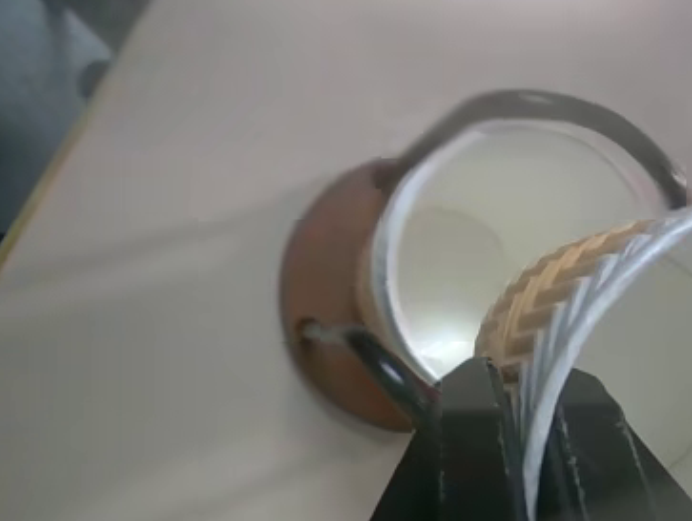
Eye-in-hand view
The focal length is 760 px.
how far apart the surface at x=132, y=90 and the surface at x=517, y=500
24.3 centimetres
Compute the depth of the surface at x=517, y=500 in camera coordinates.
6.4 centimetres
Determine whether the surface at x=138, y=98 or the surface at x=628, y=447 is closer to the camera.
the surface at x=628, y=447
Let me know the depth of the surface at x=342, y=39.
28.9 centimetres
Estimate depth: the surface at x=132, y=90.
27.6 centimetres
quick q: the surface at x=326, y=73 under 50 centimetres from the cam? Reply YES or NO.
YES
